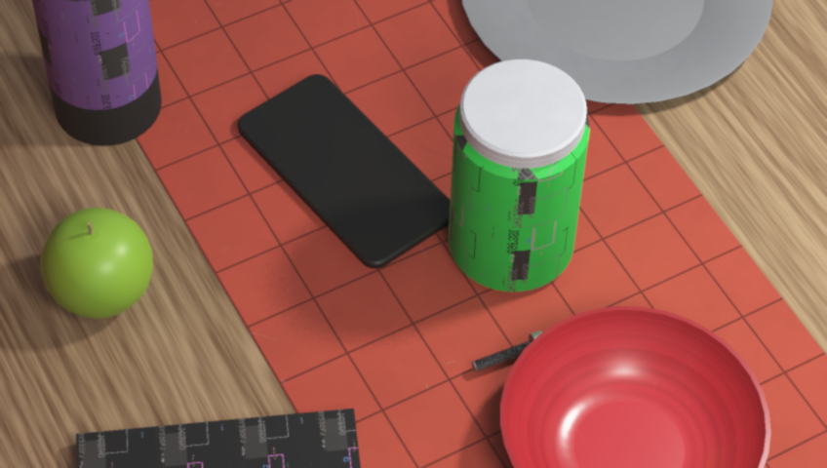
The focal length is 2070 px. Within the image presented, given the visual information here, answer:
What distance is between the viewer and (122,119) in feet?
4.673

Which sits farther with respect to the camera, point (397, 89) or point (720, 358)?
point (397, 89)

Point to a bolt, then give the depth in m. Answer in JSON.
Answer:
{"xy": [503, 354], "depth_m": 1.335}

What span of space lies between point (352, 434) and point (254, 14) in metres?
0.370

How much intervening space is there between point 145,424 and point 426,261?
22.0cm

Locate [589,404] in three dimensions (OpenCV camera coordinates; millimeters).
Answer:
(113, 109, 1321)

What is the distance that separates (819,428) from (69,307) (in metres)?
0.487

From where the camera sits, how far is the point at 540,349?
130.8cm

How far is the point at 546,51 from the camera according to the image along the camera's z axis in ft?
4.878

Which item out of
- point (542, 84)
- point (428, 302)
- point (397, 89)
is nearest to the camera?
point (542, 84)

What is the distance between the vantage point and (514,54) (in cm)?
148.0

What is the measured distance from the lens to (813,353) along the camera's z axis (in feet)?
4.433

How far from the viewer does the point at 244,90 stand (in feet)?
4.836

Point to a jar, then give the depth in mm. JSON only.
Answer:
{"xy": [517, 175], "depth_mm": 1268}

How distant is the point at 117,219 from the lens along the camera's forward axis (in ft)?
4.365

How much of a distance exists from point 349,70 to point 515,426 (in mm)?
331

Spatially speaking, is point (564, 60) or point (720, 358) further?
point (564, 60)

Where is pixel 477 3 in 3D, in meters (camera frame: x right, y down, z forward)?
(0.047, -0.168, 1.507)

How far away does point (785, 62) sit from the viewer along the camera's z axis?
1.497 meters
